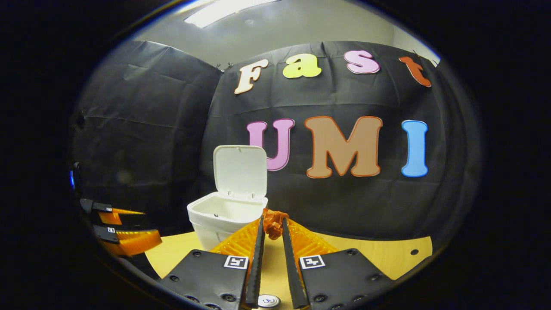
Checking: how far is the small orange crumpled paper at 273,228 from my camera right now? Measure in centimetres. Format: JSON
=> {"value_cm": 13.2}
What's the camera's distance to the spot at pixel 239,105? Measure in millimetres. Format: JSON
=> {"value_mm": 880}
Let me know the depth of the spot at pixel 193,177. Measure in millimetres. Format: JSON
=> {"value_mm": 936}
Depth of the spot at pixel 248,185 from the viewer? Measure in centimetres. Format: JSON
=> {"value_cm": 44.2}
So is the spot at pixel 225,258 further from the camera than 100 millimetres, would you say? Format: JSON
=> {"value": false}
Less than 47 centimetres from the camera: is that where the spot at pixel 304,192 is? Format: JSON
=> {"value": false}
